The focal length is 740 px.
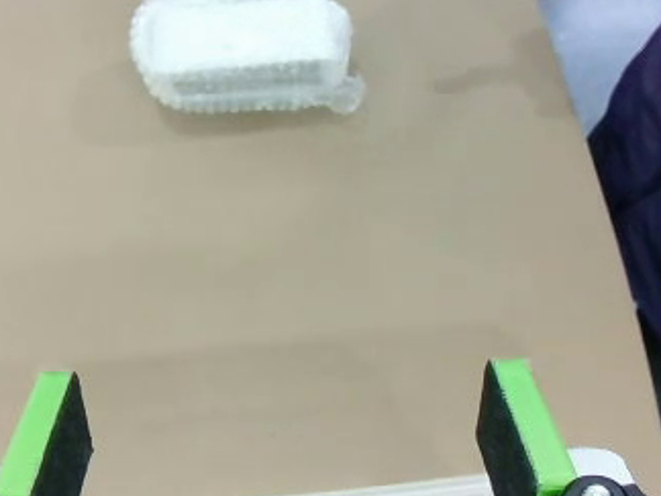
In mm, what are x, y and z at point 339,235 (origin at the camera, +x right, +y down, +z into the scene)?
(7, -8, 521)

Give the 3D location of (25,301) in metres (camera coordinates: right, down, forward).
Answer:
(-0.216, 0.041, 0.499)

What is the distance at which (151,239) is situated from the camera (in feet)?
1.70

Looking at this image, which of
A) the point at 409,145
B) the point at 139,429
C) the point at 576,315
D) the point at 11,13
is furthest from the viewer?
the point at 11,13

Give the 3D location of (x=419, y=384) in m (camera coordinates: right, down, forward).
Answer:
(0.058, 0.090, 0.481)

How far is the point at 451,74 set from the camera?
57.5cm

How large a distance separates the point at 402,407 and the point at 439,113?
0.741ft

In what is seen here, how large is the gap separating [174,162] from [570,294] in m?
0.30

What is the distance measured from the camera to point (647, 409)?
472mm

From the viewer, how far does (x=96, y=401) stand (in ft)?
1.55

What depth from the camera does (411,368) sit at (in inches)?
19.10

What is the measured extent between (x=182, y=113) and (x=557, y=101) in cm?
29.7

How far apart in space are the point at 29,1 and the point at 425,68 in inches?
14.11

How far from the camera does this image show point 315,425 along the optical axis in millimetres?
470

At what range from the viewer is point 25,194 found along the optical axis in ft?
1.75

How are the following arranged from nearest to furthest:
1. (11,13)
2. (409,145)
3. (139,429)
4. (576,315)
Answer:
(139,429)
(576,315)
(409,145)
(11,13)

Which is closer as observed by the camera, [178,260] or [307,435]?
[307,435]

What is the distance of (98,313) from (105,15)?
0.881ft

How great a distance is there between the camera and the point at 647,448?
0.46 m

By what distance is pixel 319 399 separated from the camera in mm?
477

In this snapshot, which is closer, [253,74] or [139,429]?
[139,429]

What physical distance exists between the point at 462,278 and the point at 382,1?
252mm

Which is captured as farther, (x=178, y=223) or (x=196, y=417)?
(x=178, y=223)
